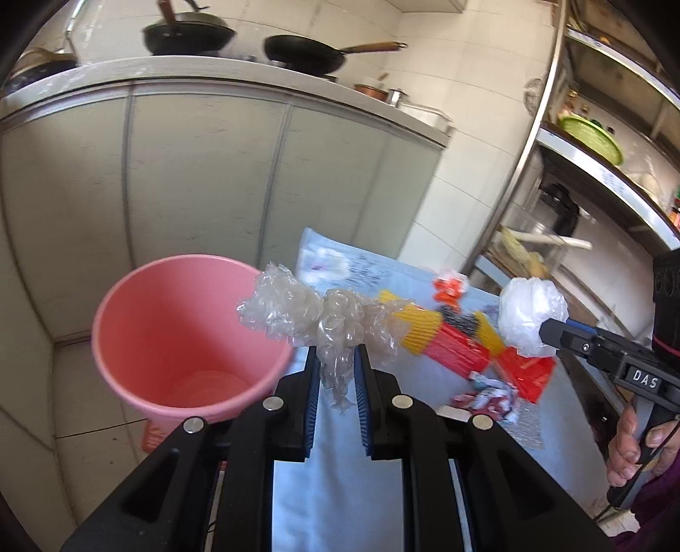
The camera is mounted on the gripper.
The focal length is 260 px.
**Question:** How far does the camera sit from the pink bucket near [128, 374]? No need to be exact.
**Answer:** 21 centimetres

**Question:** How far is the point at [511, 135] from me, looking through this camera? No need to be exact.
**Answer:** 74 centimetres

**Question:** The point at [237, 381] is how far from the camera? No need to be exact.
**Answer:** 40 centimetres

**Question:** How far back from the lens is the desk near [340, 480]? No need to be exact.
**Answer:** 16 centimetres

